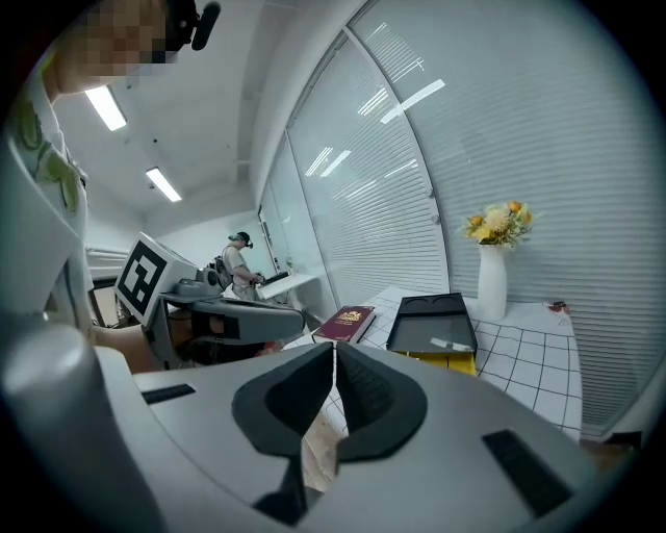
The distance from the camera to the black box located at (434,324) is thirty-seven centimetres.
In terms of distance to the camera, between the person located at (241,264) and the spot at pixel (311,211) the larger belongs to the person located at (241,264).
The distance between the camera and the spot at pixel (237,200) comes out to three hundred fifty centimetres.
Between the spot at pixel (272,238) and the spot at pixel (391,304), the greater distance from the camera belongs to the spot at pixel (272,238).
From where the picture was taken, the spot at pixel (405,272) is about eighty centimetres away.
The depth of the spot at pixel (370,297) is one hundred eleven centimetres.
